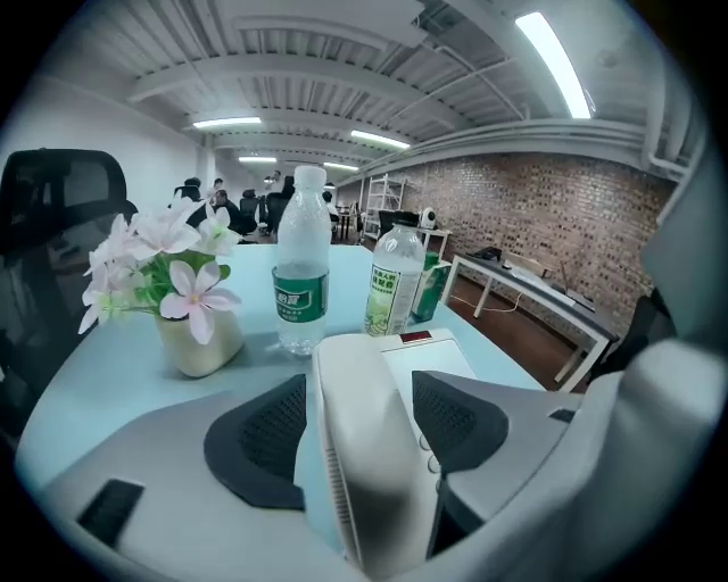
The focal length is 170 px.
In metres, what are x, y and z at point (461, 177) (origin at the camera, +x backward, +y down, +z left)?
(-2.903, -2.322, -2.048)

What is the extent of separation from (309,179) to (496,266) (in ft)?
4.319

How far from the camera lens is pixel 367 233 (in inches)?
203.08

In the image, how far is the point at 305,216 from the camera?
15.8 centimetres

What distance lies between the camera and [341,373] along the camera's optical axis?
11.2 cm

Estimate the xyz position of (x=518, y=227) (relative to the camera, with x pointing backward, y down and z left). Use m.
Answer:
(-2.103, -0.989, -2.490)

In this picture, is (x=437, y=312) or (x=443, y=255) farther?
(x=443, y=255)

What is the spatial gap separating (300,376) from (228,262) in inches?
23.02

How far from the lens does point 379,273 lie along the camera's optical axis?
19.7cm

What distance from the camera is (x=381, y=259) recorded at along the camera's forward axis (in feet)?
0.637

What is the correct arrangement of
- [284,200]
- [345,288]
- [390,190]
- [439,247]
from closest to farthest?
[345,288] < [284,200] < [439,247] < [390,190]

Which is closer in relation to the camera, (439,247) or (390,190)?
(439,247)

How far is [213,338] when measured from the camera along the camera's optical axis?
0.152m

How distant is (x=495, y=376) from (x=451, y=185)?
4.160 m

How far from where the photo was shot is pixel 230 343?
7.11 inches

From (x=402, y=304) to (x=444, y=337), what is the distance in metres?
0.063

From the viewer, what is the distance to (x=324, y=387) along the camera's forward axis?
0.105 m

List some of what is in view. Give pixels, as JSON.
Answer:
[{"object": "handset", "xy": [358, 456]}]
